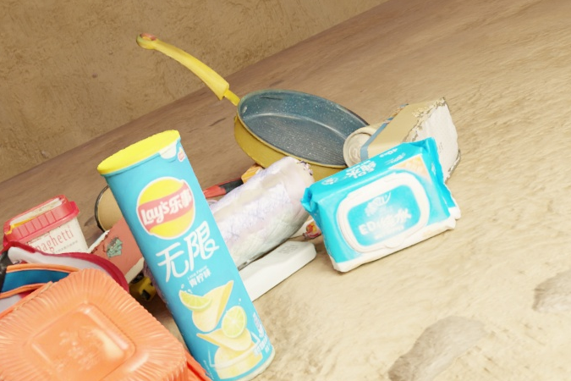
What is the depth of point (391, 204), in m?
0.73
